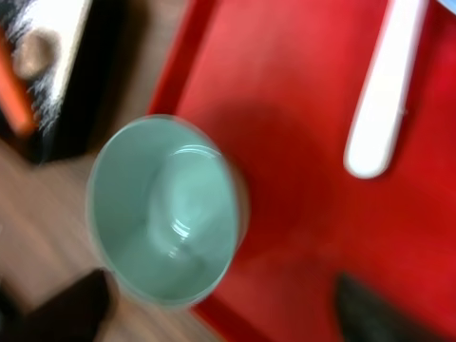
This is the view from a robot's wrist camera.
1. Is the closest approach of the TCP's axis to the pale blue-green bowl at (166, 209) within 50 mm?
no
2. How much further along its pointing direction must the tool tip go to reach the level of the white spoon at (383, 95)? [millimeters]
Something like 86 mm.
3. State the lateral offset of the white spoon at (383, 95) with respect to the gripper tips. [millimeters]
83 mm right, roughly.
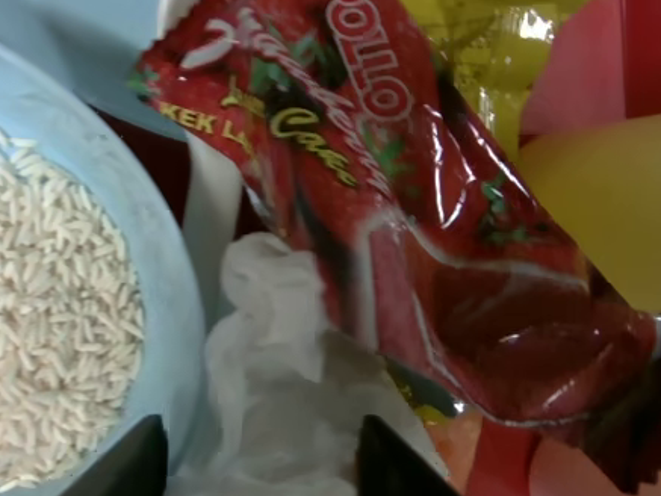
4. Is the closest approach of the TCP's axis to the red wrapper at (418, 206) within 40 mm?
no
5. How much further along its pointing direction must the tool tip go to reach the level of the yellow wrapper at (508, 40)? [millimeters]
Something like 42 mm.
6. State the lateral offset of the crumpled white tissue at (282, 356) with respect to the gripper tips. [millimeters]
4 mm right, roughly.
